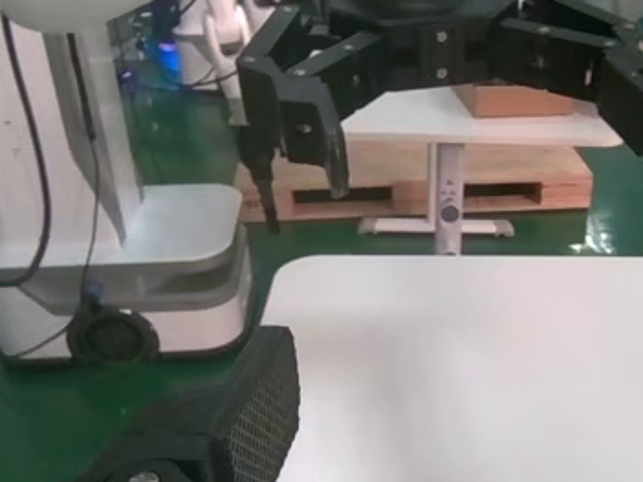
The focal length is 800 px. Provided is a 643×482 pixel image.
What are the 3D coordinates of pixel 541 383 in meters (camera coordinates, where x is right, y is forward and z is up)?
(0.200, 0.705, -0.130)

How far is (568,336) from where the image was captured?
760 millimetres

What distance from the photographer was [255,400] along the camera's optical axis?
12.7 cm

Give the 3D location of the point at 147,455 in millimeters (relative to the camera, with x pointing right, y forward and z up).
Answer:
(-22, 111, -28)

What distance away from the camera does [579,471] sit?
1.972 feet

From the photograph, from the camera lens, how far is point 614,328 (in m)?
0.76

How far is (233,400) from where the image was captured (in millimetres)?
124

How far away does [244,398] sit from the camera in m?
0.12

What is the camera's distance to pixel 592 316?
0.78 meters

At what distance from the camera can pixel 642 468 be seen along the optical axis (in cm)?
59.3

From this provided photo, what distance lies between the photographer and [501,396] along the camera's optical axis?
0.70 meters
